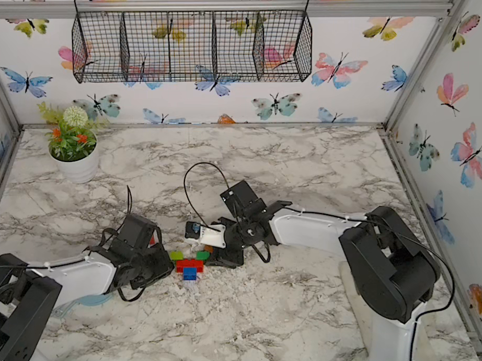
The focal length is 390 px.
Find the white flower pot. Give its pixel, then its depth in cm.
(78, 170), 104.6 cm
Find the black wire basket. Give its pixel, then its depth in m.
(197, 37), 0.990 m
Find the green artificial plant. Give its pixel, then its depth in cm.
(72, 136), 98.8 cm
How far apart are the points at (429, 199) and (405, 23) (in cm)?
48.0
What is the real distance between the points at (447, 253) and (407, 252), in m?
0.621
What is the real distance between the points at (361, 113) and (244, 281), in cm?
69.4
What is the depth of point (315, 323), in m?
0.859
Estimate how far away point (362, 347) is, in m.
0.825
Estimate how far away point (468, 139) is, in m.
0.940
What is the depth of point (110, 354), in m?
0.821
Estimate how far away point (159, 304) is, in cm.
88.1
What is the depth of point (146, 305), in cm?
88.1
